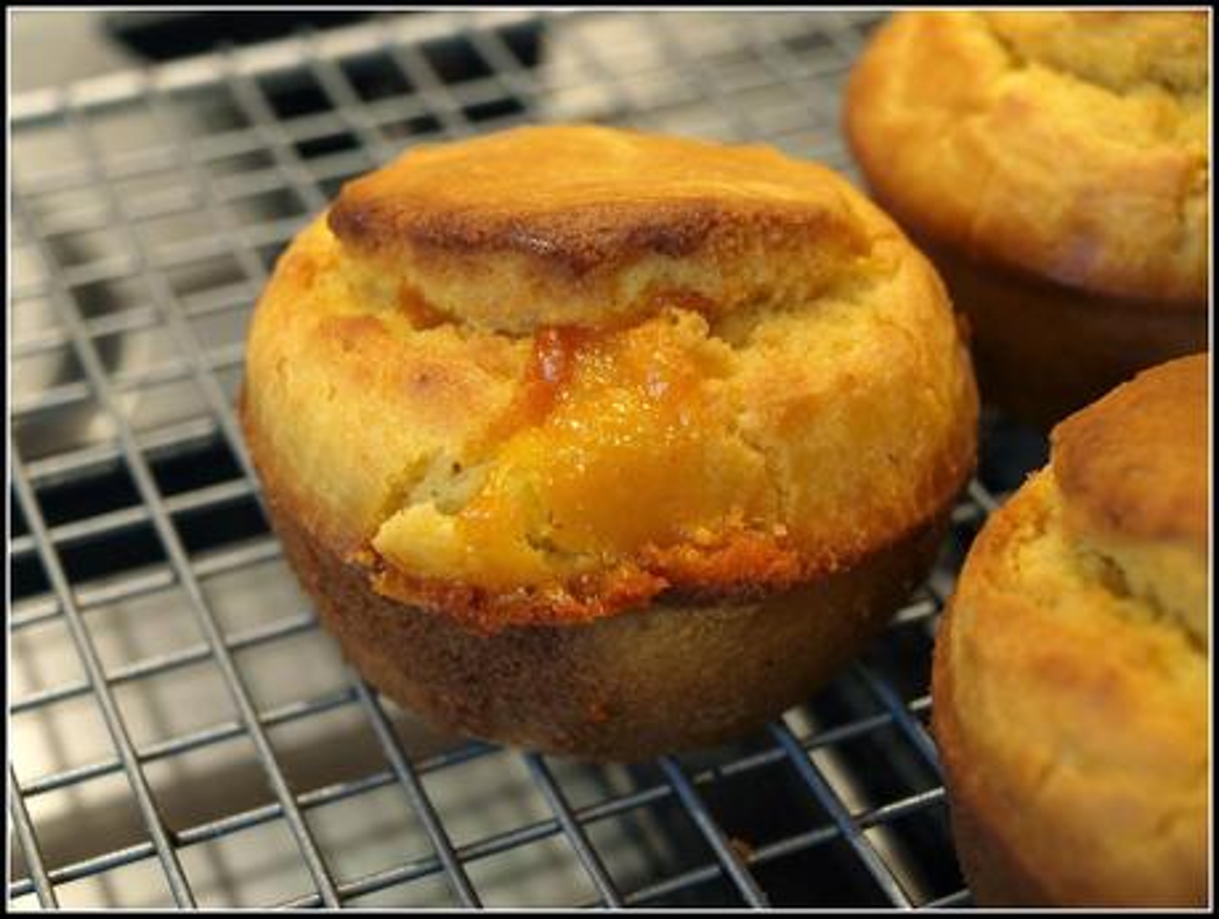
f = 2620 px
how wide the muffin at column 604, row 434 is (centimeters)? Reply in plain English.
About 7.6cm across.

